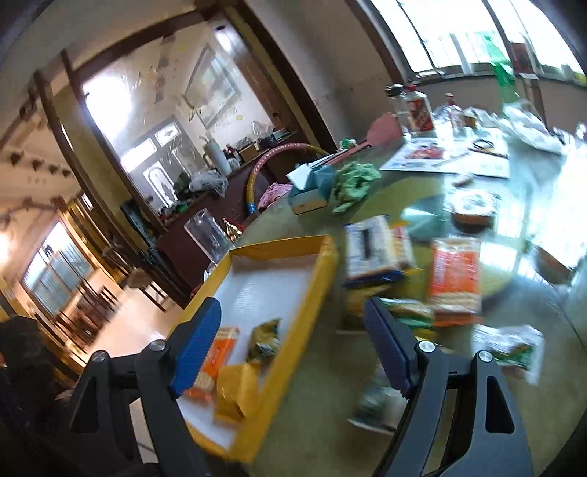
Q1. Tell me the distance from the camera to the green-yellow pack located at x=263, y=341.
[A] 96mm [B] 154mm [C] 249mm [D] 402mm
A1. C

Q2. For this image, determine the depth of the plain yellow pack located at x=234, y=389.
[A] 197mm [B] 401mm [C] 816mm
A2. A

Q3. Tell me the distance from the viewpoint to the blue-edged pack located at x=374, y=253.
[A] 80mm [B] 254mm [C] 142mm
A3. B

Q4. Compare the tissue box located at x=312, y=191 with the round tin located at x=473, y=208: which one is closer to the camera?
[A] the round tin [B] the tissue box
A4. A

Q5. How far does the camera sit from the orange cracker pack located at x=220, y=352?
[A] 814mm [B] 266mm [C] 386mm [D] 561mm
A5. B

